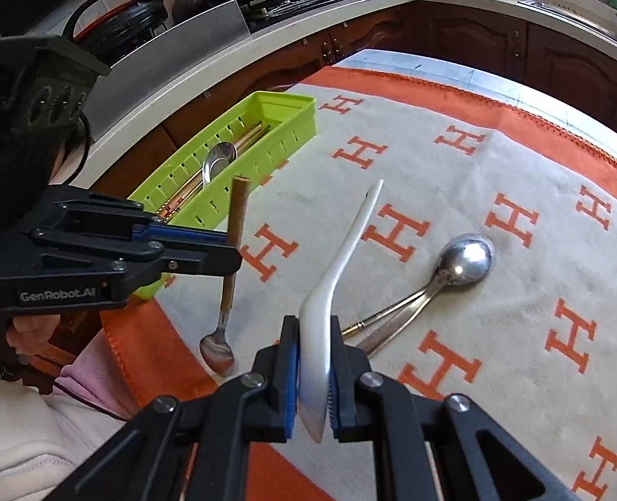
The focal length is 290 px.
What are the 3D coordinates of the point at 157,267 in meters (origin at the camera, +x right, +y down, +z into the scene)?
(-0.071, 0.008, 0.121)

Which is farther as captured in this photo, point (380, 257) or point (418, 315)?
point (380, 257)

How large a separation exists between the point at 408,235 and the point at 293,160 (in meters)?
0.163

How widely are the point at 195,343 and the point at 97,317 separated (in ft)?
1.362

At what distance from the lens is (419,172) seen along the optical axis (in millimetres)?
259

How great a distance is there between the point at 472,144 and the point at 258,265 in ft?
0.851

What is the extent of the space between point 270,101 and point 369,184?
0.200 meters

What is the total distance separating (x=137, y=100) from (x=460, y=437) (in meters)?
0.542

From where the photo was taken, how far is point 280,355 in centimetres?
9.3

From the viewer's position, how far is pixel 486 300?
177 mm

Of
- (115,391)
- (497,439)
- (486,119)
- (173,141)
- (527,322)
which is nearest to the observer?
(497,439)

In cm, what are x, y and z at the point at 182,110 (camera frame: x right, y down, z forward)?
(-21.1, -23.5, 40.7)

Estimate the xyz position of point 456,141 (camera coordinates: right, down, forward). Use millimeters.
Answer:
(164, -121, 271)

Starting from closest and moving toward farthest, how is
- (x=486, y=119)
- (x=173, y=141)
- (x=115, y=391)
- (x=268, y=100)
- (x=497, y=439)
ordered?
(x=497, y=439), (x=115, y=391), (x=486, y=119), (x=268, y=100), (x=173, y=141)

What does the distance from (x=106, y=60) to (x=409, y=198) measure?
0.599 meters

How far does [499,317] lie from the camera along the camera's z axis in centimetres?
16.7

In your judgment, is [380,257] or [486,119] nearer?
[380,257]

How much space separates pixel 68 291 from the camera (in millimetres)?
81

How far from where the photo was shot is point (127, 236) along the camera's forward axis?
14.5 centimetres

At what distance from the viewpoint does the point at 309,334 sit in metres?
0.098

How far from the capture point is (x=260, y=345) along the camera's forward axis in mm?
205

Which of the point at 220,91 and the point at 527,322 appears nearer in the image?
the point at 527,322

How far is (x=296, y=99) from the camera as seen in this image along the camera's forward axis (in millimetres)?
322
